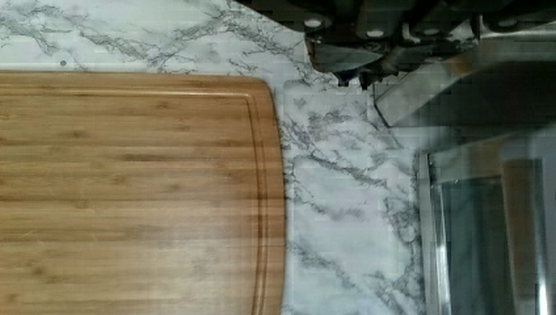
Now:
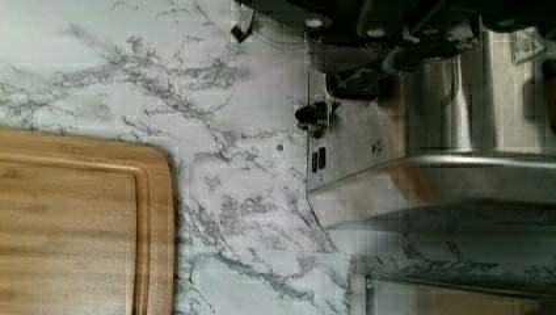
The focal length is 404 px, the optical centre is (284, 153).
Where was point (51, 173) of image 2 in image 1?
[188, 103]
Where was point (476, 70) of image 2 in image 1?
out of view
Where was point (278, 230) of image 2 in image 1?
[354, 135]
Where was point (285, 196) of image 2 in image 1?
[356, 108]
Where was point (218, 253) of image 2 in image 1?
[310, 155]
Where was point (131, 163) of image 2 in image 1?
[242, 91]
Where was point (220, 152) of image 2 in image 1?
[303, 79]
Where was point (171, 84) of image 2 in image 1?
[259, 29]
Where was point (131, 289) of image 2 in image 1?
[255, 179]
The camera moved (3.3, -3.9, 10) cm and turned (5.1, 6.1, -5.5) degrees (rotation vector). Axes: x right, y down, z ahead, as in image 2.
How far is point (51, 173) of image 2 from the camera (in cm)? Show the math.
Same point in image 1: (188, 103)
Lens distortion: small
Corrected for the turn = (188, 103) rotated by (-5.1, -6.1, 5.5) degrees = (146, 127)
Shift in x = 146 - 51 = 95 px
Pixels from centre = 146 - 284 = -138 px
Depth = (focal length * move right - pixels from centre * move ahead) / shift = (404 * 3.3 - (-138) * 10) / 95 = (1333.2 - (-1380)) / 95 = 2713.2 / 95 = 28.6 cm
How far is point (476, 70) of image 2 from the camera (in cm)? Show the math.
Same point in image 1: out of view, so can't triangulate
Estimated depth ~ 18.2 cm
